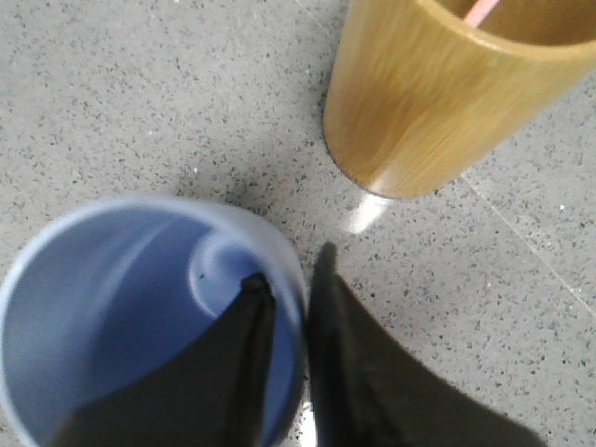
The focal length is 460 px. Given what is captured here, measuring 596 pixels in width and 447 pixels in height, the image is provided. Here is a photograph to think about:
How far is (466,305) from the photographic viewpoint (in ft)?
0.736

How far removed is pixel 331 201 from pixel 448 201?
2.37 inches

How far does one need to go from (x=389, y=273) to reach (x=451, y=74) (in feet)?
0.404

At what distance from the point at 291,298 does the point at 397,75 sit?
0.242ft

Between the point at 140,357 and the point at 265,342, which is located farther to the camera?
the point at 140,357

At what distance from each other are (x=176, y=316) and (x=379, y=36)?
12.8 centimetres

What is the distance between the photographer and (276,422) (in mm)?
117

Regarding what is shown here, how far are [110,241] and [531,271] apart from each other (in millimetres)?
196

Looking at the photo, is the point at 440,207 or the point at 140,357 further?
the point at 440,207

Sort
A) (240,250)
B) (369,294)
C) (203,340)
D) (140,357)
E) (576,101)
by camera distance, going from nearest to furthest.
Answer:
(203,340)
(140,357)
(240,250)
(369,294)
(576,101)

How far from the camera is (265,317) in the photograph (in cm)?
10.2

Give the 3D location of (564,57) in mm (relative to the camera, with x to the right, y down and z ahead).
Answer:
(64, -35, 112)

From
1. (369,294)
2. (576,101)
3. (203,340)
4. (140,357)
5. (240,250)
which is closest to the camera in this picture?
(203,340)

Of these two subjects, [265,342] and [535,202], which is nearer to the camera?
[265,342]

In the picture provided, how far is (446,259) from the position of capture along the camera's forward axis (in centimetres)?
22.9

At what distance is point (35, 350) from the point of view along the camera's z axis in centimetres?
12.2

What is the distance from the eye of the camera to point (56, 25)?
9.84 inches

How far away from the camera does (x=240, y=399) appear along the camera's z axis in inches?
2.77

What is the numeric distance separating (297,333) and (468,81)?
8.1 cm

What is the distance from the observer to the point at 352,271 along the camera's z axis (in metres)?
0.226

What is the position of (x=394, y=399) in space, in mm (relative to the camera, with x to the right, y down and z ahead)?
(13, 28, 65)

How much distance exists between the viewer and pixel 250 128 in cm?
24.1

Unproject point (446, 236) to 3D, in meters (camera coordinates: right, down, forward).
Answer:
(0.075, 0.017, 0.232)
